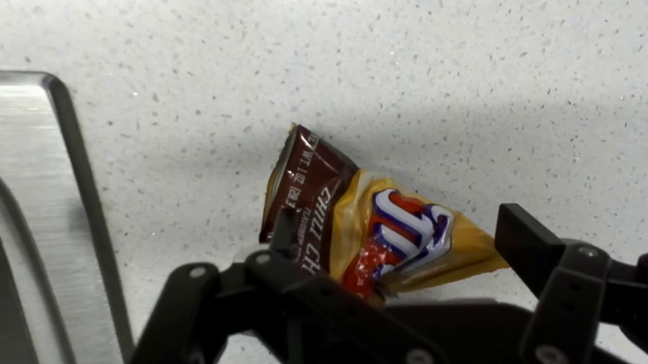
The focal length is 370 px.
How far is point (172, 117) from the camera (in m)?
0.178
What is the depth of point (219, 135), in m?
0.185
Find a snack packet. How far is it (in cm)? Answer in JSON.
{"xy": [392, 244], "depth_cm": 15.8}
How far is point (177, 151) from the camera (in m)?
0.183
